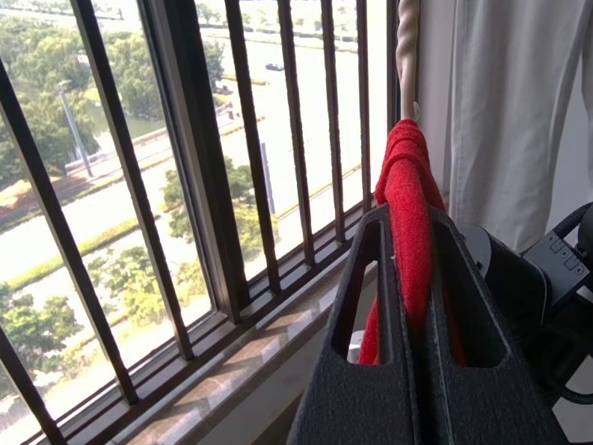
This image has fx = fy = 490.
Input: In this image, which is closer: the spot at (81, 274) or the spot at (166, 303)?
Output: the spot at (81, 274)
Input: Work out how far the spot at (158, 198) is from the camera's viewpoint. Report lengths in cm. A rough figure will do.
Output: about 95 centimetres
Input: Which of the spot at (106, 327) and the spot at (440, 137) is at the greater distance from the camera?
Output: the spot at (440, 137)
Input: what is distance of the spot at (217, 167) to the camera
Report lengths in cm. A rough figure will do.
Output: about 96 centimetres
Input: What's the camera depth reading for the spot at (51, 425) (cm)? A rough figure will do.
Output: about 82 centimetres
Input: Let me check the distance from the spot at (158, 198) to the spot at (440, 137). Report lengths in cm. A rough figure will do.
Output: about 98 centimetres
